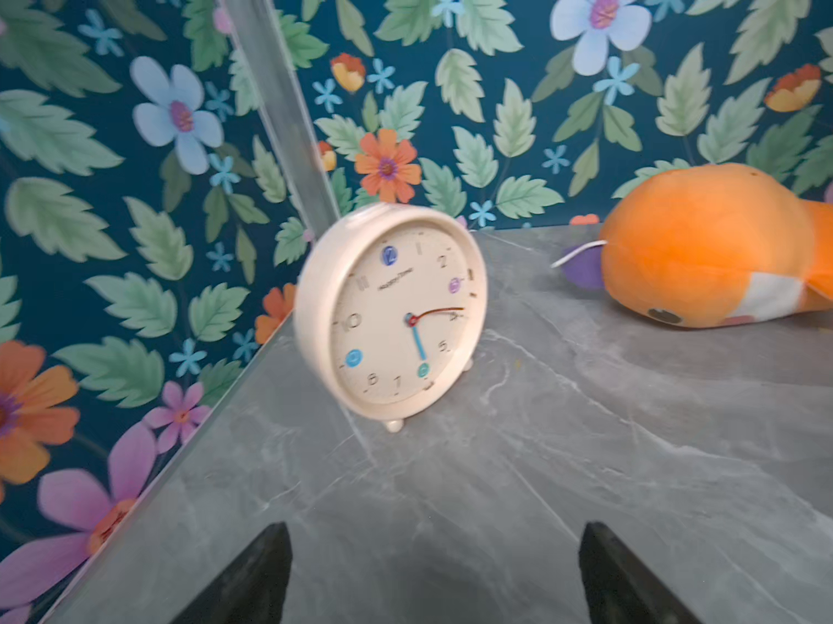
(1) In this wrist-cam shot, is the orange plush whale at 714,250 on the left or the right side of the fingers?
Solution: right
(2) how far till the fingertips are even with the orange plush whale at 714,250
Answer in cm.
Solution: ~14.3 centimetres
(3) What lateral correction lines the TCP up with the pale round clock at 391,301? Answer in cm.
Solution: left by 2.5 centimetres
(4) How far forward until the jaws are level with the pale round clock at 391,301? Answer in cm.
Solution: ~14.0 centimetres
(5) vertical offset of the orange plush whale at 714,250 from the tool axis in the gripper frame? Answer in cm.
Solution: up by 3.4 centimetres
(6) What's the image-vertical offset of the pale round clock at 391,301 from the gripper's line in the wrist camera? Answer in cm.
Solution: up by 0.7 centimetres
